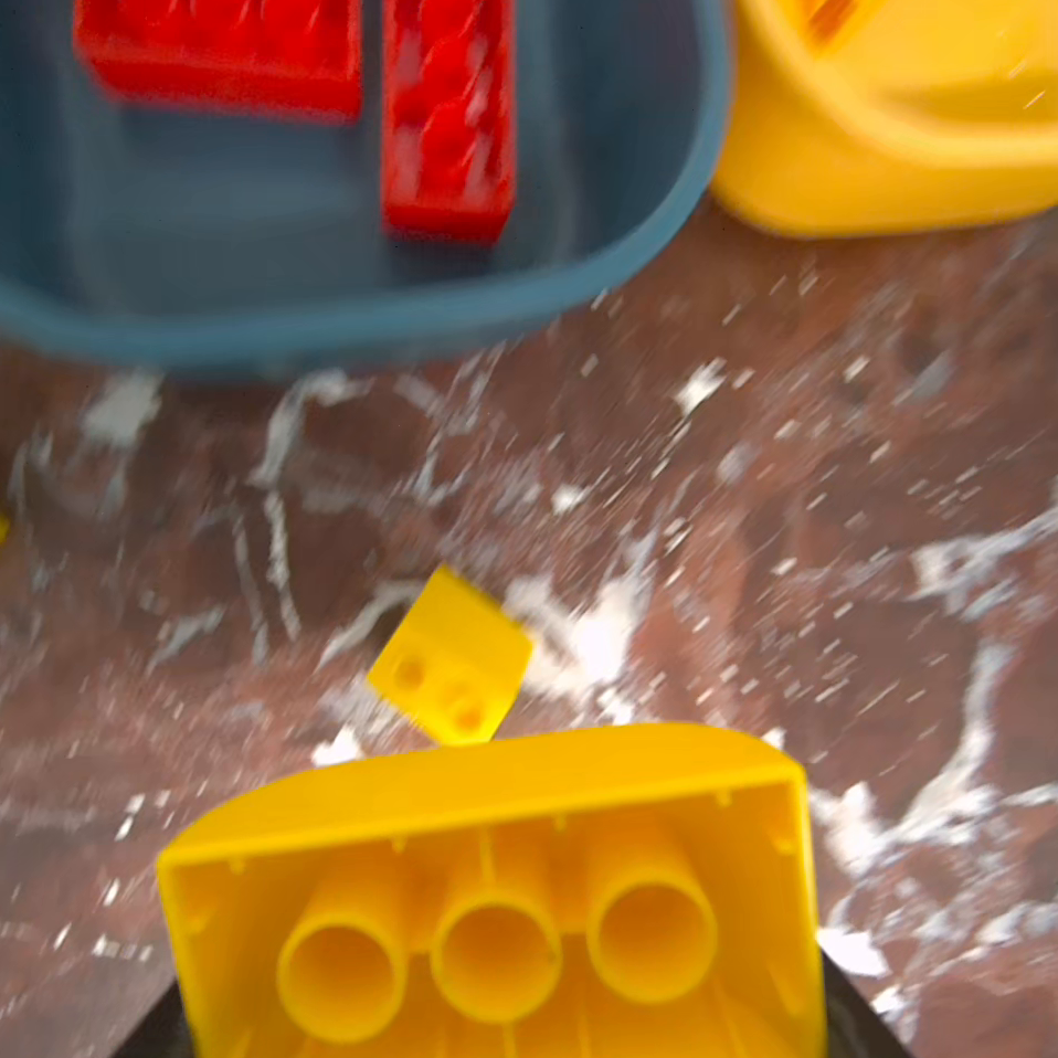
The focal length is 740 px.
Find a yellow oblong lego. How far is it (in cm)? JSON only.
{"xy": [495, 923], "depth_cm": 7.2}
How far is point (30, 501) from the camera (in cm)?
18.6
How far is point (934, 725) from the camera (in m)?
0.223
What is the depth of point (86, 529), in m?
0.188
